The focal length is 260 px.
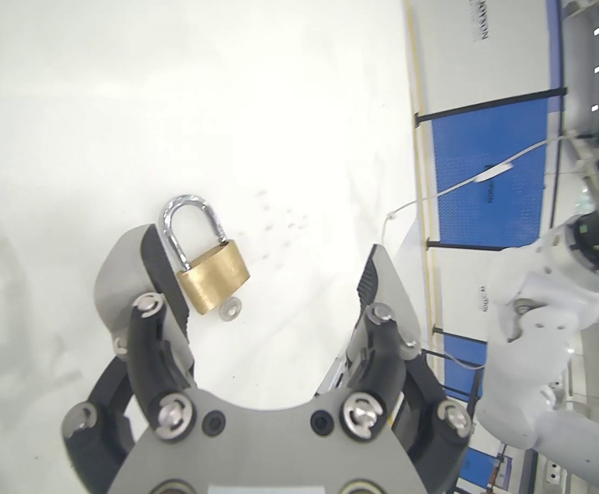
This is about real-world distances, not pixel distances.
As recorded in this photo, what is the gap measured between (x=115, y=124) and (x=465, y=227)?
345.3 centimetres

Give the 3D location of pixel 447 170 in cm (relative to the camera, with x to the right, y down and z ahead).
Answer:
(153.0, -79.5, 275.2)

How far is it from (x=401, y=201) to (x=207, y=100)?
44.9cm

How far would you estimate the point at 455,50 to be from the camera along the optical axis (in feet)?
7.110

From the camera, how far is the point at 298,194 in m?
0.250

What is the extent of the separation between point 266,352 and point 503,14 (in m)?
2.955

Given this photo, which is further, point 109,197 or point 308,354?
point 308,354

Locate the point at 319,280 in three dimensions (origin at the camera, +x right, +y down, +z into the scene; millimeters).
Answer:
(23, 38, 300)

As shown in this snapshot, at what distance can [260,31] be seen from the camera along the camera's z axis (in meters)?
0.191

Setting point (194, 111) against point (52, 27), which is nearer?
point (52, 27)

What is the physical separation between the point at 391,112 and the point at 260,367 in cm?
42.8

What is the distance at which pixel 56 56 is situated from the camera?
0.098 metres

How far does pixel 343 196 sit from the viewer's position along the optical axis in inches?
12.70

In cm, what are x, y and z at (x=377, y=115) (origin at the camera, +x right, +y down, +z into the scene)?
(11.5, -19.3, 38.3)

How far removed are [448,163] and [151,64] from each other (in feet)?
10.266

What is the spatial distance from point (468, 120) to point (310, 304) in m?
2.906

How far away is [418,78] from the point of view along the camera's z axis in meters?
2.445

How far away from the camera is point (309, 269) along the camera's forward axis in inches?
11.01

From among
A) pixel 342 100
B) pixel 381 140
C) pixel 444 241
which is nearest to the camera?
pixel 342 100

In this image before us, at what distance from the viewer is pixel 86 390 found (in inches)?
4.88

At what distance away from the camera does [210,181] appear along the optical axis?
0.172 metres

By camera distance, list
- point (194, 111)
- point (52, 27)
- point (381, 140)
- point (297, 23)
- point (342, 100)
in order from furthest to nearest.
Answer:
point (381, 140), point (342, 100), point (297, 23), point (194, 111), point (52, 27)

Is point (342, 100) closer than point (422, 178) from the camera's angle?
Yes
